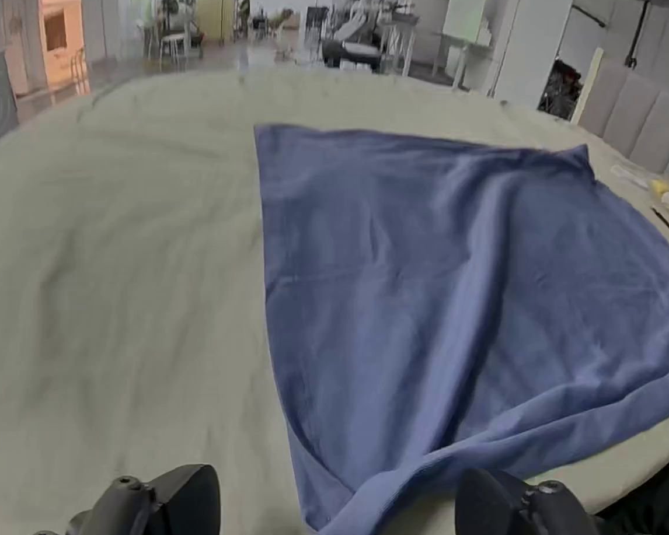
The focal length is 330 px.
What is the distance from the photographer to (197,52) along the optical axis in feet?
15.434

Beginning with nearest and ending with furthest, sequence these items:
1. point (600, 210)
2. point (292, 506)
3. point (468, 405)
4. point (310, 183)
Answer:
point (292, 506), point (468, 405), point (310, 183), point (600, 210)

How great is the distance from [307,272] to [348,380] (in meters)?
0.082

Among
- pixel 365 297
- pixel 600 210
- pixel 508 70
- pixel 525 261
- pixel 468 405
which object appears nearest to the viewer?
pixel 468 405

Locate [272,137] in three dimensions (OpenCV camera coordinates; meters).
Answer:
(-0.077, -0.164, 0.396)

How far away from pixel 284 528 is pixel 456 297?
0.174 m

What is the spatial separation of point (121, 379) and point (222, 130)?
0.371 metres

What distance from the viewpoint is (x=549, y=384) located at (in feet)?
0.572

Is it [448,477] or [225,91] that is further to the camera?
[225,91]

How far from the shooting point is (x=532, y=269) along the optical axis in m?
0.259

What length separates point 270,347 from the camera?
17.7 cm

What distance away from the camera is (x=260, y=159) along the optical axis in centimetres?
34.9

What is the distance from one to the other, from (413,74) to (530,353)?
4863 mm

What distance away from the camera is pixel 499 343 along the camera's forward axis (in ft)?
0.637

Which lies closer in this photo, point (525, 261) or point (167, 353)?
point (167, 353)

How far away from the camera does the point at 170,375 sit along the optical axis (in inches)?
6.17

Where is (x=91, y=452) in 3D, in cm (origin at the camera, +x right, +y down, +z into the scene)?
(-12.2, 8.6, 11.7)

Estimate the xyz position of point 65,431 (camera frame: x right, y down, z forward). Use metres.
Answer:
(-0.143, 0.079, 0.122)

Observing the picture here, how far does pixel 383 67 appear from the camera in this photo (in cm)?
388.0

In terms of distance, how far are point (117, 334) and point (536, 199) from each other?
463 millimetres

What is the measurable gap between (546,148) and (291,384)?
75.2 centimetres

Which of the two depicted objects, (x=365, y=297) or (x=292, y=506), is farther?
(x=365, y=297)

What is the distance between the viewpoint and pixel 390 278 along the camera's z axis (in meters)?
0.225
